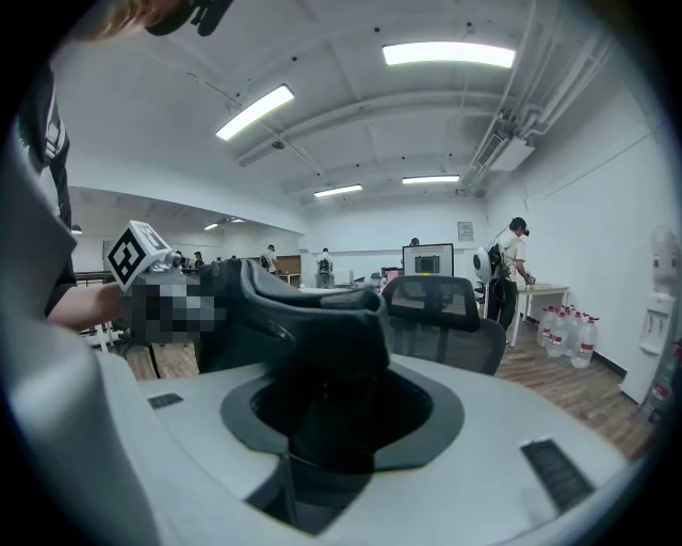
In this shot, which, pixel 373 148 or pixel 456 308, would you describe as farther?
pixel 373 148

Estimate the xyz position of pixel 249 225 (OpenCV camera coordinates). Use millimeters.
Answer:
(-4084, -1811, 6460)

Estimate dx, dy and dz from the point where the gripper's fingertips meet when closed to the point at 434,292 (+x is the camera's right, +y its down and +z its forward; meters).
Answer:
(0.337, 0.041, 0.417)

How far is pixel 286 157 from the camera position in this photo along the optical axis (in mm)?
3192

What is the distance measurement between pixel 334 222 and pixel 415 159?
3.085 metres

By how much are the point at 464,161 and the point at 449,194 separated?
4.279ft

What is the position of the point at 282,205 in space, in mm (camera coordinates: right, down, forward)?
(-1796, -1861, 4566)

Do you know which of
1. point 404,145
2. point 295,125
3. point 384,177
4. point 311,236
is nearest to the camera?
point 295,125

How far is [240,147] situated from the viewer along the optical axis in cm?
265.6

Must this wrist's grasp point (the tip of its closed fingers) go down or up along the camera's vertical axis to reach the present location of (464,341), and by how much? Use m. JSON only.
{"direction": "down", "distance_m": 0.183}

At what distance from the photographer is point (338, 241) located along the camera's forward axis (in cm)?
529.3

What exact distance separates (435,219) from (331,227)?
128.16 inches

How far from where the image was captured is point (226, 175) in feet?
9.137

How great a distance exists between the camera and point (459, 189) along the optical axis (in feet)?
12.015

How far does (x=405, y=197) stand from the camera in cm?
445.2

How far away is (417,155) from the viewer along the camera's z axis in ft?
9.843

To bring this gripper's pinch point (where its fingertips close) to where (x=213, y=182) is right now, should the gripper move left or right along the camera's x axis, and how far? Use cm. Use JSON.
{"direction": "left", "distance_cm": 261.3}

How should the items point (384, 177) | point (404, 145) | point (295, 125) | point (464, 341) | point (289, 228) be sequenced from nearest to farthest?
1. point (464, 341)
2. point (295, 125)
3. point (404, 145)
4. point (384, 177)
5. point (289, 228)

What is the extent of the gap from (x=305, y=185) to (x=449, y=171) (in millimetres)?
3814

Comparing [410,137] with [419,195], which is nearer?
[410,137]

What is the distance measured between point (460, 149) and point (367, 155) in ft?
6.856

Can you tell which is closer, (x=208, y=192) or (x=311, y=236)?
(x=208, y=192)

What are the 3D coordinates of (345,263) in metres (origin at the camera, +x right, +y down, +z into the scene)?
(0.130, -0.079, 5.280)

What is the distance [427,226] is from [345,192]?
8.666ft

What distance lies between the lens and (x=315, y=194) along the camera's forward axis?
388.1cm

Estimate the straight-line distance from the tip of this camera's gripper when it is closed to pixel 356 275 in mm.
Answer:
5091

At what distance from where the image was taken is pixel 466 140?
2185mm
